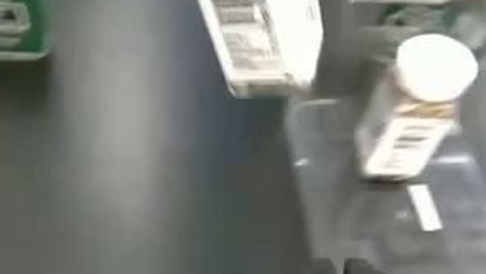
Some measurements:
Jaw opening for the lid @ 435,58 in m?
It measures about 0.050 meters.
